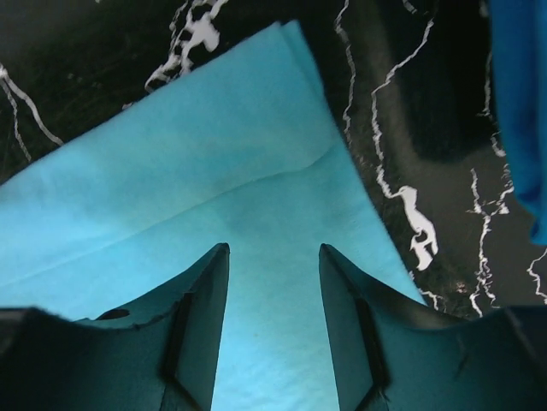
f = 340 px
Which lies at a shorter distance from the camera: the spot at pixel (458, 216) or the spot at pixel (277, 66)? Format: JSON
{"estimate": "spot at pixel (277, 66)"}
Which lies at a shorter distance from the camera: the spot at pixel (205, 211) or the spot at pixel (339, 48)? Format: JSON
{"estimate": "spot at pixel (339, 48)"}
Which lies at a shorter distance from the camera: the spot at pixel (34, 253) or the spot at pixel (221, 272)? Format: JSON
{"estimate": "spot at pixel (221, 272)"}
